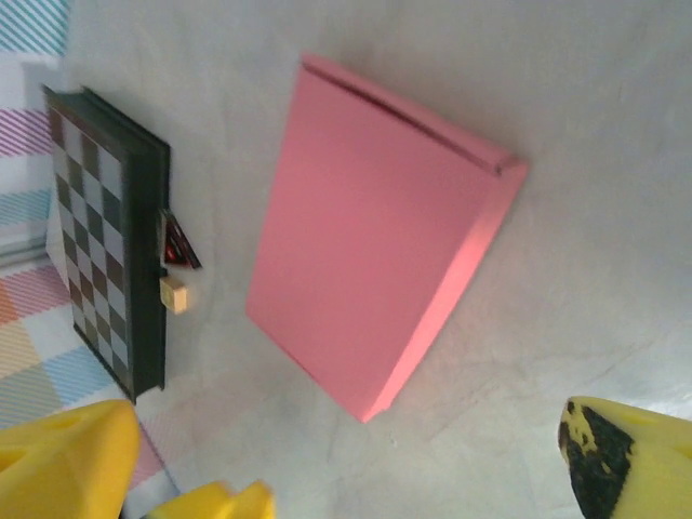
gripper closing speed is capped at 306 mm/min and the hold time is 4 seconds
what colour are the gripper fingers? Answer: mostly yellow
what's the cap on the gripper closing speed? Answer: 306 mm/min
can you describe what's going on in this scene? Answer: a pink flat box lies on a pale grey surface, with a folded checkered game board standing to its left. a couple of small items sit by the board, and there's patterned fabric in pastel colours along the left edge. parts of a yellow gripper show at the bottom.
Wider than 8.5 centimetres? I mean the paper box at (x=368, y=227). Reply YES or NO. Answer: YES.
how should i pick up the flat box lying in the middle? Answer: grip it gently across two opposite edges so the sides don't get crushed.
